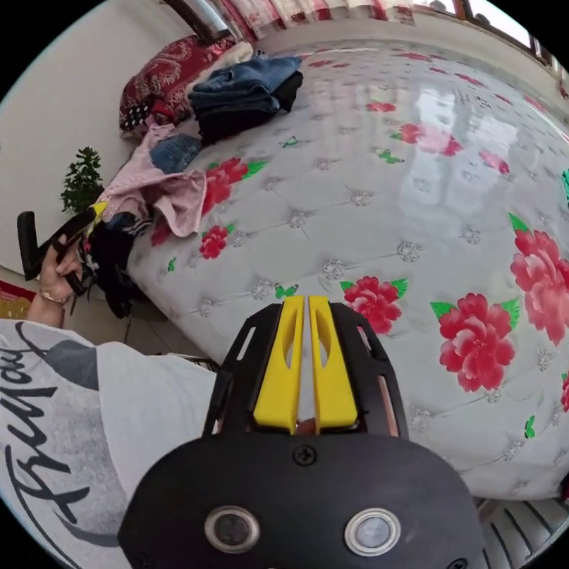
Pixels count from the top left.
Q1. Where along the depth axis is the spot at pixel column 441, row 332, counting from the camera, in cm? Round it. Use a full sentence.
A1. The distance between the lens and the spot at pixel column 441, row 332 is 21 cm.

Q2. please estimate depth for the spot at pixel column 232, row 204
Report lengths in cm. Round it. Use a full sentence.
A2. Looking through the camera, the spot at pixel column 232, row 204 is about 44 cm away.

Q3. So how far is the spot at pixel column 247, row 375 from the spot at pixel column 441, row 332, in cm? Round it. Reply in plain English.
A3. Straight-line distance, the spot at pixel column 247, row 375 to the spot at pixel column 441, row 332: 26 cm.

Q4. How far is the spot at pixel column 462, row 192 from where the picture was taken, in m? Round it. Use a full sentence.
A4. Seen from the camera, the spot at pixel column 462, row 192 lies at a depth of 0.26 m.

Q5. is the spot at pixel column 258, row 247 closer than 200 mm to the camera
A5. No

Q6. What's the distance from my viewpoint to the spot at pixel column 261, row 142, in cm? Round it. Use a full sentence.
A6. Looking through the camera, the spot at pixel column 261, row 142 is about 52 cm away.

